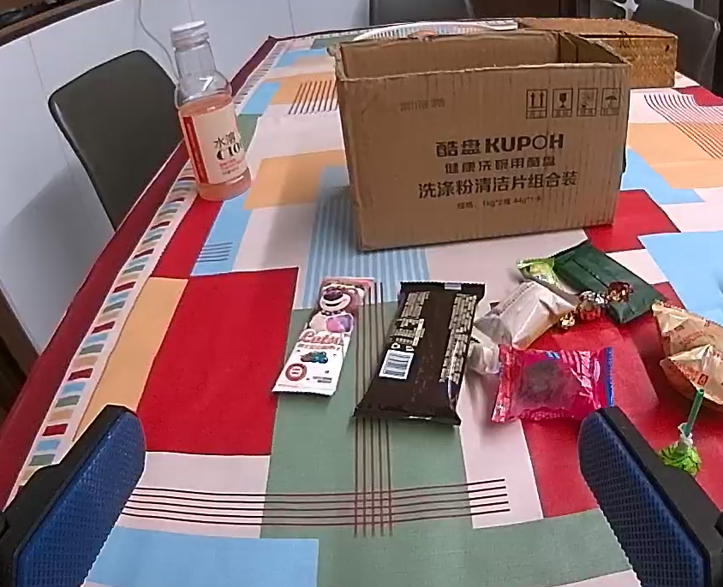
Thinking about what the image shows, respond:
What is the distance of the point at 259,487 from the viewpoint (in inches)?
11.03

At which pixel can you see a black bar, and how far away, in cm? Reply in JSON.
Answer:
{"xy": [424, 352], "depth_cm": 33.0}

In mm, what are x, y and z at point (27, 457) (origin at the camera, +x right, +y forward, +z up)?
(-231, 302, -118)

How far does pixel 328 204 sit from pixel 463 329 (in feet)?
0.779

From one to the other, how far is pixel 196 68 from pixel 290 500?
42.3 cm

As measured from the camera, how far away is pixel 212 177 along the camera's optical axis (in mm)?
547

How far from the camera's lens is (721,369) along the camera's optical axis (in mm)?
260

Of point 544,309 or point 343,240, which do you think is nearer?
point 544,309

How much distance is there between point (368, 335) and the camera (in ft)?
1.218

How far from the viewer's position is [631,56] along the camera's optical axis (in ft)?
2.307

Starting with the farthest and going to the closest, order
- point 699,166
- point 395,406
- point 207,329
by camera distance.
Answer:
point 699,166
point 207,329
point 395,406

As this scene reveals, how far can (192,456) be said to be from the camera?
300 mm

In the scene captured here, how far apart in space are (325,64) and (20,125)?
0.699m

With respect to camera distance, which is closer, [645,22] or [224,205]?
[224,205]

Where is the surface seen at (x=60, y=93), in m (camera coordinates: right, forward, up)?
(-0.555, 0.803, 0.359)

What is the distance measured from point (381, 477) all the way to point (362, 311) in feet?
0.469

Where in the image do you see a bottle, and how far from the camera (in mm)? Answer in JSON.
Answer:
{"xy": [210, 125], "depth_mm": 511}

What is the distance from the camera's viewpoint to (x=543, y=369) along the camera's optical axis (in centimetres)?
29.1

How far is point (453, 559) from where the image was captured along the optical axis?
23.5cm
